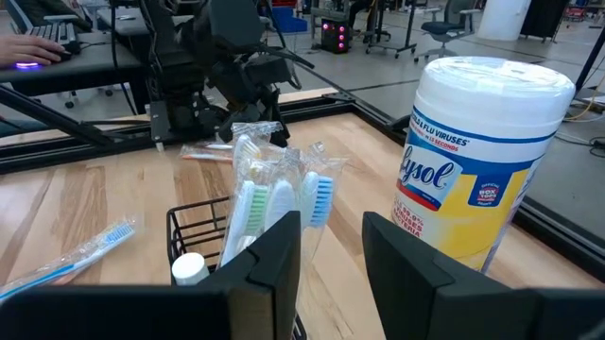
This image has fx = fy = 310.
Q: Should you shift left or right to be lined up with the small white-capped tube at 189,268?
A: Left
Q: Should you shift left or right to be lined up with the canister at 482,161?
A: Right
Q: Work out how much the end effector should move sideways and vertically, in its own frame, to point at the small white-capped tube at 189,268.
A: Left 89 millimetres, down 83 millimetres
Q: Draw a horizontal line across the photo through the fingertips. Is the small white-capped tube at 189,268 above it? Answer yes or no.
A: No
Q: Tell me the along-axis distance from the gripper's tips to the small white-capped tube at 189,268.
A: 79 millimetres
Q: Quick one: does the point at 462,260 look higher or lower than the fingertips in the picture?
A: Lower
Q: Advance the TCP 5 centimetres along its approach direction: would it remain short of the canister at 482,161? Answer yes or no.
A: Yes
